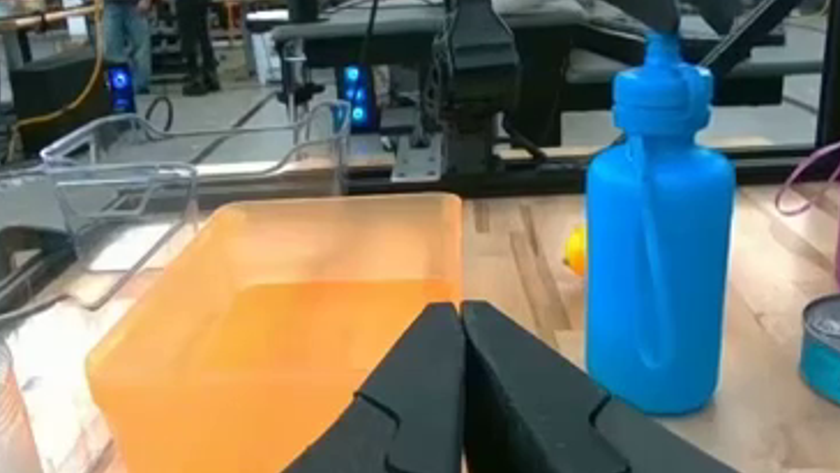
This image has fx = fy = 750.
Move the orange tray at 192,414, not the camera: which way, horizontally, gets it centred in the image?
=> Right.
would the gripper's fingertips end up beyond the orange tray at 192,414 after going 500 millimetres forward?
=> Yes.
